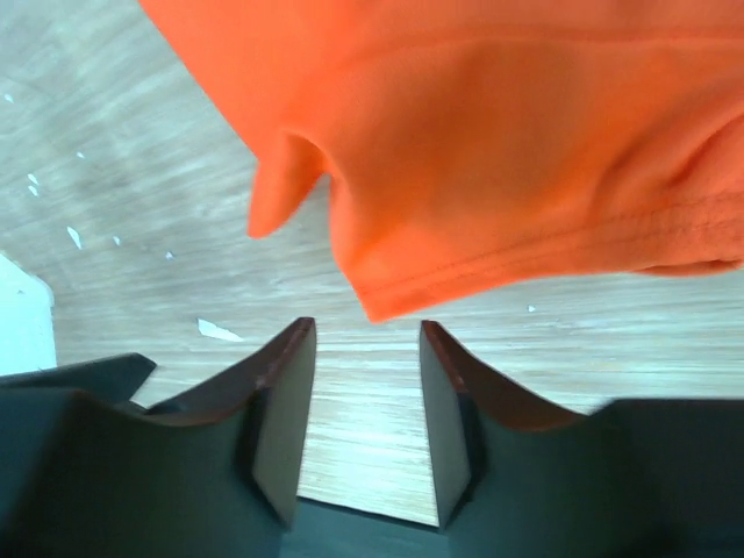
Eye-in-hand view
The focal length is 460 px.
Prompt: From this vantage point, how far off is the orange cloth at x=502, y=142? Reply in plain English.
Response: Maybe 13.0 centimetres.

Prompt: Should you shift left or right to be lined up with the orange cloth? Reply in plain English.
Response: Right for the orange cloth.

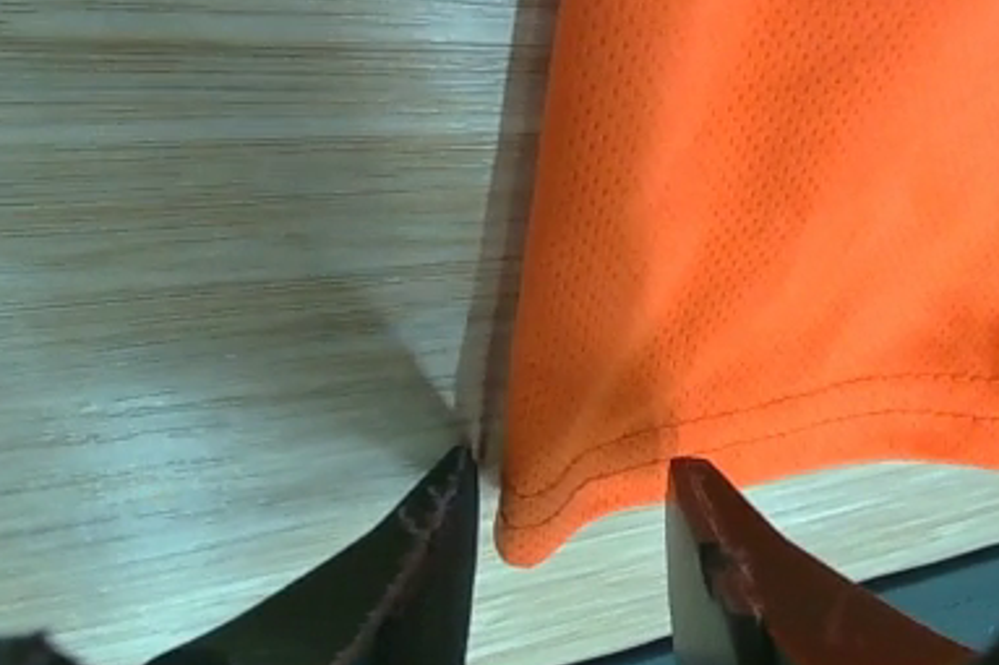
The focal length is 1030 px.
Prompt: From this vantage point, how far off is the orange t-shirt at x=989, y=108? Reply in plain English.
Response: Maybe 14.7 centimetres.

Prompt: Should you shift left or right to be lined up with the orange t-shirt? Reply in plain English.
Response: Right for the orange t-shirt.

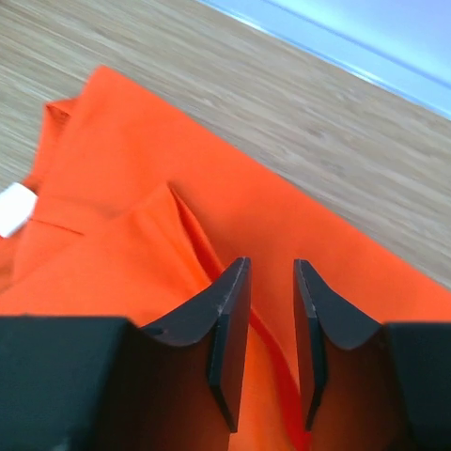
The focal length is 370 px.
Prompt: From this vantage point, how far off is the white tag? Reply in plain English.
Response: Maybe 19.5 centimetres.

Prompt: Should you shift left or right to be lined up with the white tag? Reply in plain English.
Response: Left for the white tag.

